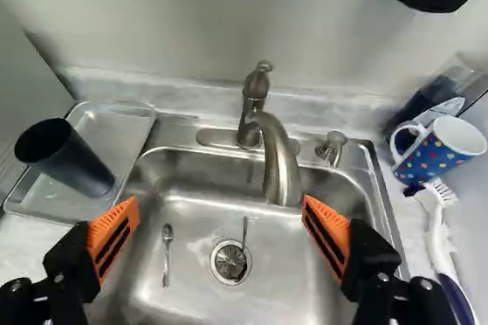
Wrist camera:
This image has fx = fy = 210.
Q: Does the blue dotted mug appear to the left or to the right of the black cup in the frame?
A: Right.
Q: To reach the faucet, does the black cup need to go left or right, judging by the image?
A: Right.
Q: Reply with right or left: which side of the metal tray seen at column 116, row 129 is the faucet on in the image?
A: Right.
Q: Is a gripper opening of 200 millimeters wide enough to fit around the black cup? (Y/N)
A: Y.
